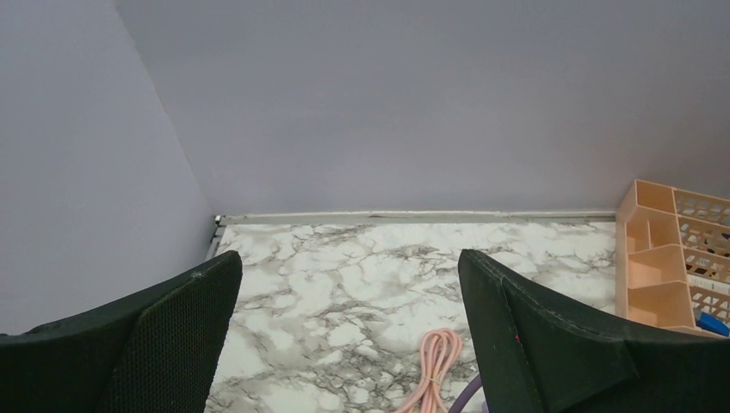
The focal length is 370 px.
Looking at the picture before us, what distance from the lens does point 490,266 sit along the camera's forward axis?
0.397 ft

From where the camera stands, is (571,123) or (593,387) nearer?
(593,387)

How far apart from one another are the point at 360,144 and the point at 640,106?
0.48 m

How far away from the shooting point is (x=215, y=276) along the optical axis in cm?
12.2

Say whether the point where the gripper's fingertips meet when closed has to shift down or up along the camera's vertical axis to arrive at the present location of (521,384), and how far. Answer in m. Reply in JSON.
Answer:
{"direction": "down", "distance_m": 0.025}

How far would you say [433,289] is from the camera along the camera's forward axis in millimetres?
659

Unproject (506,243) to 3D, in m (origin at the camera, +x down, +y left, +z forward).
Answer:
(0.064, -0.271, 0.729)

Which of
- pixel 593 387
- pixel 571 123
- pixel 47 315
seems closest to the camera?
pixel 593 387

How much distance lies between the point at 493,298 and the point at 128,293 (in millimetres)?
586

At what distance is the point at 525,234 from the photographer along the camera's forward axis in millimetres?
746

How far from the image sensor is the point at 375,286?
0.67m

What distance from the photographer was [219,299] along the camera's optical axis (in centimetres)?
12.5

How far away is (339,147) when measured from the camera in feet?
2.27

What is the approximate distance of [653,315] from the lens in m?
0.60

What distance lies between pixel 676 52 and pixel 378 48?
1.478 ft

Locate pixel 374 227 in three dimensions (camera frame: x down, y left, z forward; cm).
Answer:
(3.3, -1.3, 76.9)

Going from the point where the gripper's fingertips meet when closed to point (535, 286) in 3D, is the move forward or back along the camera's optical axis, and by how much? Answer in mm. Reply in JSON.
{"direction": "back", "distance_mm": 45}

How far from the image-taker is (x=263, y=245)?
743 millimetres

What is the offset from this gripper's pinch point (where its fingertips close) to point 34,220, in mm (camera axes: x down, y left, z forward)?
(-8, 348, 244)

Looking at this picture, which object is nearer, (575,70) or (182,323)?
(182,323)

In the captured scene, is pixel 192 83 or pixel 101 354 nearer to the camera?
pixel 101 354

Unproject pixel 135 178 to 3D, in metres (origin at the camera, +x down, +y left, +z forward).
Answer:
(-0.050, 0.353, 0.561)

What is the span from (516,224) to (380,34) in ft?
1.52

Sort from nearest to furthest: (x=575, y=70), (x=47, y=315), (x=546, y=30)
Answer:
(x=47, y=315)
(x=546, y=30)
(x=575, y=70)

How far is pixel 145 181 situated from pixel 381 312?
43.5 centimetres

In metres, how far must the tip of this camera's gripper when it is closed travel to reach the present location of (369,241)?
0.60

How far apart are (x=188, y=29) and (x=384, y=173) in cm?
40.2
